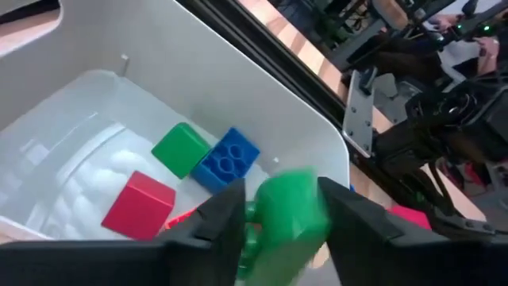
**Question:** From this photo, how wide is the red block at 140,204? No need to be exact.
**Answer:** around 3 cm

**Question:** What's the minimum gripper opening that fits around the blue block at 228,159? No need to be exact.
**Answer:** around 3 cm

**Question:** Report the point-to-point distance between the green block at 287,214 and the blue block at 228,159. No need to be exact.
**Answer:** around 11 cm

